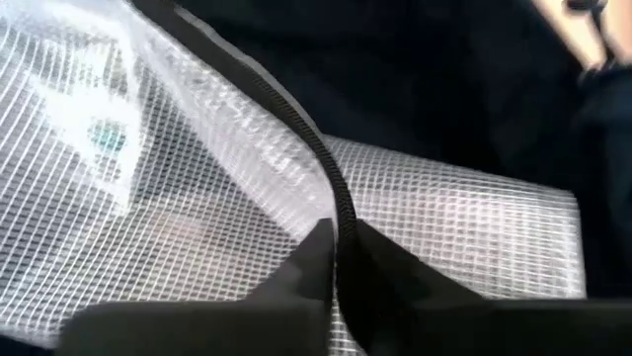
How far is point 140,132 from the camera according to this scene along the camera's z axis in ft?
0.52

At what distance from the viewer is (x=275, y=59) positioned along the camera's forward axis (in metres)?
0.22

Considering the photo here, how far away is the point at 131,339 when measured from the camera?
0.04 meters

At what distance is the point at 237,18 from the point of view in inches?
8.48

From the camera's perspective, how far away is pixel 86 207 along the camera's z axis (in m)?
0.15

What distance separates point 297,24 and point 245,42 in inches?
1.46

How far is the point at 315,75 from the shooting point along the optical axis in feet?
0.70

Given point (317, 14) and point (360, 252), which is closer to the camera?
point (360, 252)

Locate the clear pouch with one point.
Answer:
(198,199)

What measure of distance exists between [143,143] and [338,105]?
0.12m

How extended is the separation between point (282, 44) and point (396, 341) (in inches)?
7.82

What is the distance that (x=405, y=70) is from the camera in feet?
0.68

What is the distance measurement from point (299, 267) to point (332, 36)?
0.601 feet

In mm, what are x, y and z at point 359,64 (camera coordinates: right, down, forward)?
(31, -75, 212)

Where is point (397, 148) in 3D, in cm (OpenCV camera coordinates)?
(5.4, -1.9, 20.6)

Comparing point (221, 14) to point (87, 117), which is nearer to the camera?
point (87, 117)

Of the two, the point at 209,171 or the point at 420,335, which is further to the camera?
the point at 209,171

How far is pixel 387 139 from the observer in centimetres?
20.7
